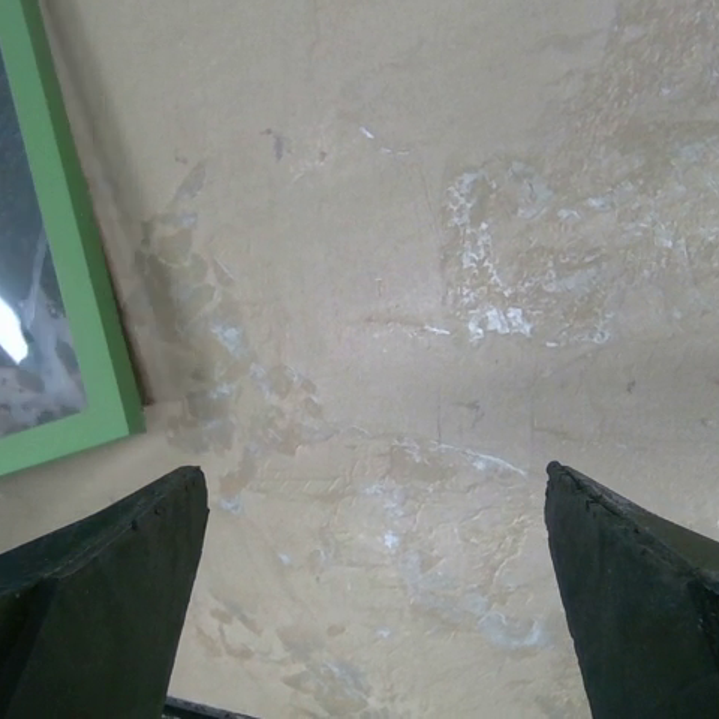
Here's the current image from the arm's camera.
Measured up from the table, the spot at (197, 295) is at 0.0 inches.
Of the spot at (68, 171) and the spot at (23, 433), the spot at (68, 171) is lower.
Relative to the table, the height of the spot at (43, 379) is 1.7 inches.
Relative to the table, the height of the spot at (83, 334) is 1.5 inches.
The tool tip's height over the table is 6.0 inches.
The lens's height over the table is 10.8 inches.
